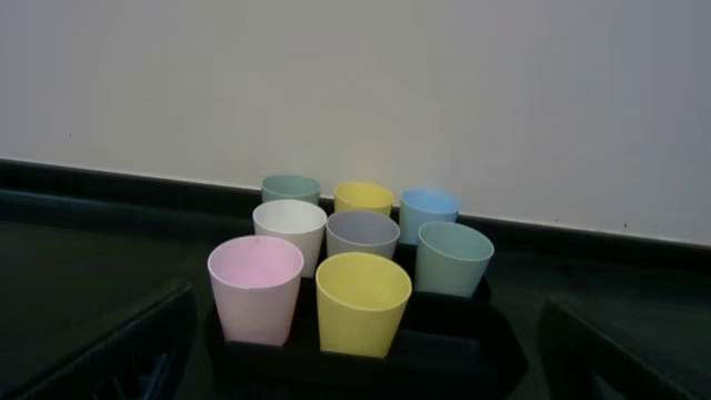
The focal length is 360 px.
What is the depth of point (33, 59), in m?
0.483
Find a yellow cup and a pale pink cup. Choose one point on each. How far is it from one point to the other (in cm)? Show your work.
Yellow cup: pixel (363, 285), depth ≈ 31.9 cm
Pale pink cup: pixel (256, 262), depth ≈ 32.3 cm
Offset across the image ≈ 9.8 cm
Depth offset = 32.3 − 31.9 = 0.4 cm
Distance = √(offset across the image² + depth offset²) = √(9.8² + 0.4²) = 9.8 cm
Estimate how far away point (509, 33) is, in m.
0.436
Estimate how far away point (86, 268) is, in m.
0.399
